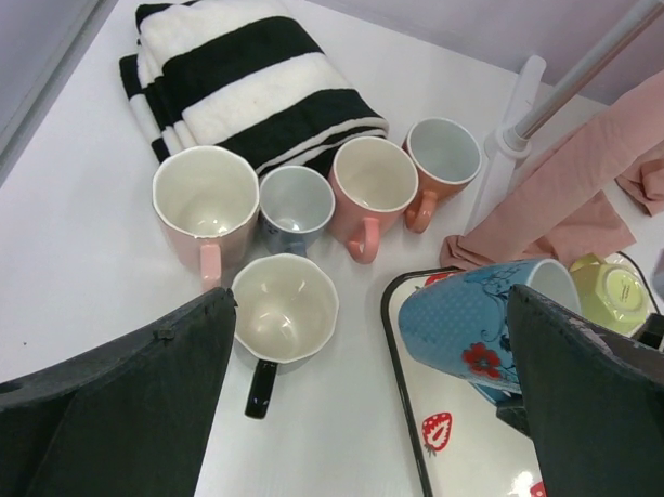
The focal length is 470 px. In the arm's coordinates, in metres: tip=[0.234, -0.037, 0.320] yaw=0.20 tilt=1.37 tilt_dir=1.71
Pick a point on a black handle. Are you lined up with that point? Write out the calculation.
Black handle: pixel (264, 375)
Where the gripper would land if it went straight down: (278, 413)
Gap right in the picture ≈ -0.021 m
Gap up in the picture ≈ 0.014 m
Picture right, in the arm's axes = (cos(yaw), sin(yaw)) = (cos(0.20), sin(0.20)) = (0.980, 0.199)
Picture up, in the arm's axes = (-sin(yaw), cos(yaw)) = (-0.199, 0.980)
Move = gap right × picture right + gap up × picture up = -0.021 × (0.980, 0.199) + 0.014 × (-0.199, 0.980) = (-0.023, 0.010) m
Goal = tip + move = (0.234, -0.037) + (-0.023, 0.010) = (0.211, -0.027) m
Length of the move = √((-0.023)² + 0.010²) = 0.025 m
Lined up (within 0.02 m)? 0.025 ≥ 0.02, so no
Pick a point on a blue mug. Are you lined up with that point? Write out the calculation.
Blue mug: pixel (453, 324)
Where the gripper would land if it went straight down: (278, 413)
Gap right in the picture ≈ 0.085 m
Gap up in the picture ≈ 0.033 m
Picture right, in the arm's axes = (cos(yaw), sin(yaw)) = (cos(0.20), sin(0.20)) = (0.980, 0.199)
Picture up, in the arm's axes = (-sin(yaw), cos(yaw)) = (-0.199, 0.980)
Move = gap right × picture right + gap up × picture up = 0.085 × (0.980, 0.199) + 0.033 × (-0.199, 0.980) = (0.077, 0.049) m
Goal = tip + move = (0.234, -0.037) + (0.077, 0.049) = (0.311, 0.012) m
Length of the move = √(0.077² + 0.049²) = 0.091 m
Lined up (within 0.02 m)? 0.091 ≥ 0.02, so no
